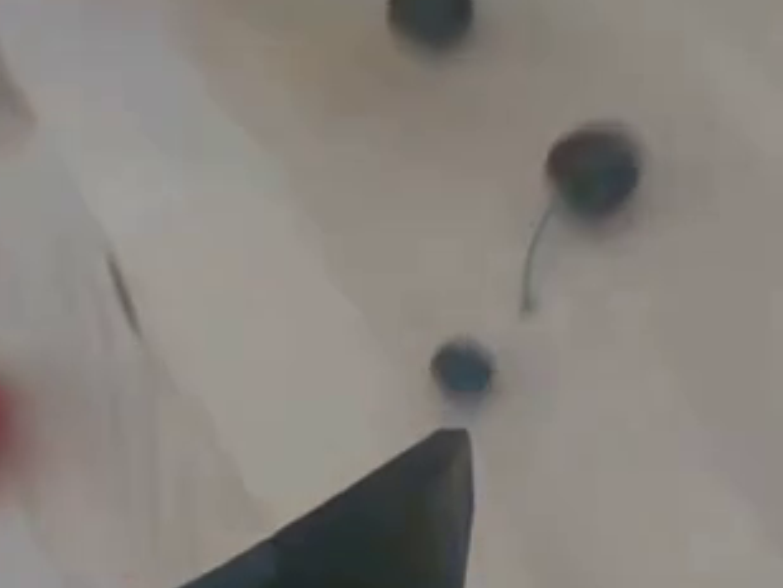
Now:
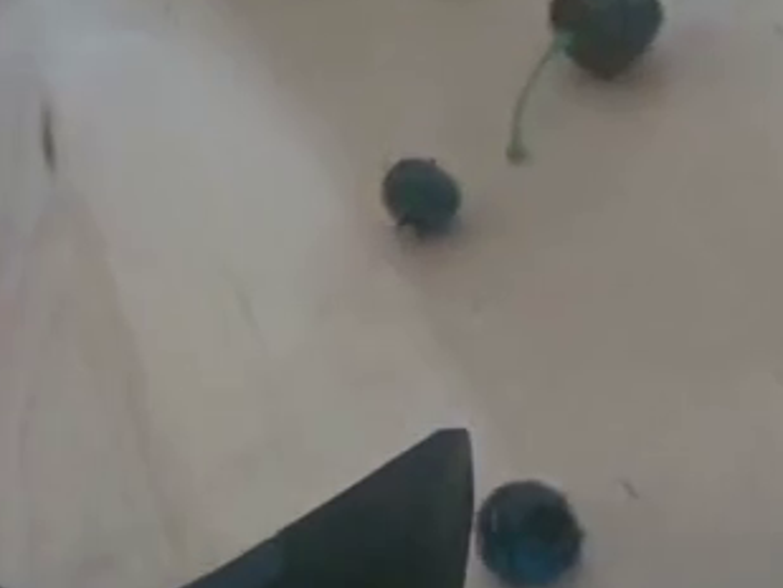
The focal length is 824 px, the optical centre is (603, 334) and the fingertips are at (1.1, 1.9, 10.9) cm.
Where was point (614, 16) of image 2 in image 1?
[602, 179]
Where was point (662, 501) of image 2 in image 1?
out of view
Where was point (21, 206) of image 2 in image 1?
[119, 371]
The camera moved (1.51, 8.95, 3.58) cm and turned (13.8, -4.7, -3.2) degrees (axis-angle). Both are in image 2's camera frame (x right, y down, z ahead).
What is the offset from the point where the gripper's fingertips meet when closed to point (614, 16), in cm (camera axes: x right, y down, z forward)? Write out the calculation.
Match in image 1: (602, 179)
Lens distortion: small
With the camera's turn undone = (602, 179) rotated by (-13.8, 4.7, 3.2) degrees = (673, 381)
Shift in y = 381 − 16 = 365 px
Pixels from centre = 381 − 334 = 47 px
Depth = (focal length × move down − pixels from centre × move ahead) ÷ shift = (824 × 8.95 − 47 × 3.58) ÷ 365 = (7374.8 − 168.26) ÷ 365 = 7206.54 ÷ 365 = 19.7 cm
Right of the camera = (x − centre x) × depth ÷ focal length = (614 − 603) × 19.7 ÷ 824 = 0.3 cm
Down from the camera = (y − centre y) × depth ÷ focal length = (16 − 334) × 19.7 ÷ 824 = -7.6 cm
From the fingertips = (right, down, depth) − fingertips = (0.3, -7.6, 19.7) − (1.1, 1.9, 10.9) = (-0.8, -9.5, 8.8) cm
Between the fingers? no
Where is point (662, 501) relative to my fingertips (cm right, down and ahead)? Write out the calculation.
Match in image 1: out of view, so can't triangulate
Depth ≈ 13.0 cm
Right of the camera = (x − centre x) × depth ÷ focal length = (662 − 603) × 13.0 ÷ 824 = 0.9 cm
Down from the camera = (y − centre y) × depth ÷ focal length = (501 − 334) × 13.0 ÷ 824 = 2.6 cm
From the fingertips = (right, down, depth) − fingertips = (0.9, 2.6, 13.0) − (1.1, 1.9, 10.9) = (-0.2, 0.7, 2.1) cm
Between the fingers? no
